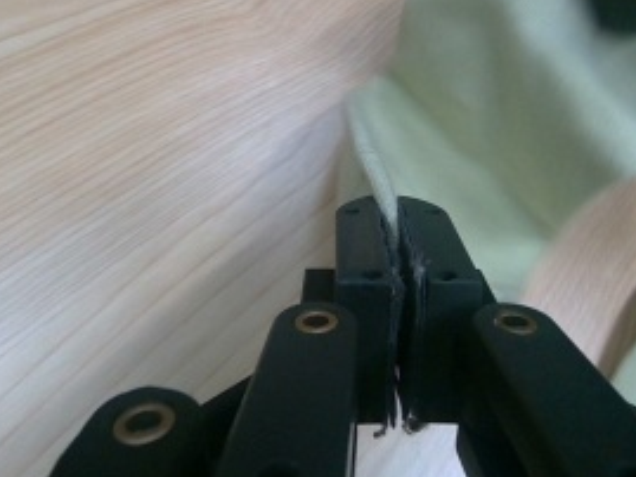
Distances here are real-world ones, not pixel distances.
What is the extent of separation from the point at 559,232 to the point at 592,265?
0.062 feet

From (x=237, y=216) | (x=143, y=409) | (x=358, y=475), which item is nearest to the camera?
(x=143, y=409)

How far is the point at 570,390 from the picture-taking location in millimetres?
59

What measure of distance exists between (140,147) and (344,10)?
9.4 cm

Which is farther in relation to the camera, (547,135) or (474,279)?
(547,135)

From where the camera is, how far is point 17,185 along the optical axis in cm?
14.6

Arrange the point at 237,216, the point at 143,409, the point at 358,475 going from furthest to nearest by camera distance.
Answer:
the point at 237,216 → the point at 358,475 → the point at 143,409

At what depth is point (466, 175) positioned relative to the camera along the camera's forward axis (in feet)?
0.546

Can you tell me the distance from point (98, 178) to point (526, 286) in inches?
5.27

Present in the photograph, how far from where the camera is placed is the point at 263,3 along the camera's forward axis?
0.186 m

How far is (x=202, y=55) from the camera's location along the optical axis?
17.3 centimetres

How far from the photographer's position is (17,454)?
12.2cm

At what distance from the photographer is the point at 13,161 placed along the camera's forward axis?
14.8 centimetres

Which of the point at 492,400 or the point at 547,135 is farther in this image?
the point at 547,135

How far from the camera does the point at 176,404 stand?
0.063m

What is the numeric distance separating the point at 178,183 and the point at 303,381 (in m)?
0.105

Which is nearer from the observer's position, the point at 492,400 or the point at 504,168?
the point at 492,400

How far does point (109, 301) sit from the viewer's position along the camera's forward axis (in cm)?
13.8

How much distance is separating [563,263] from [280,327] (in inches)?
4.99

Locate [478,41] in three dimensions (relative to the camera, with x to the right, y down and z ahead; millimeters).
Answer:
(48, -59, 150)

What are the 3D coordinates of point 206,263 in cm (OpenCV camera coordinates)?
(-3.1, 0.7, 14.6)

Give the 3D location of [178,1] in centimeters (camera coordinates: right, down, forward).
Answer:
(-4.9, -8.4, 18.0)

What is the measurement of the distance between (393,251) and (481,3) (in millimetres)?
90
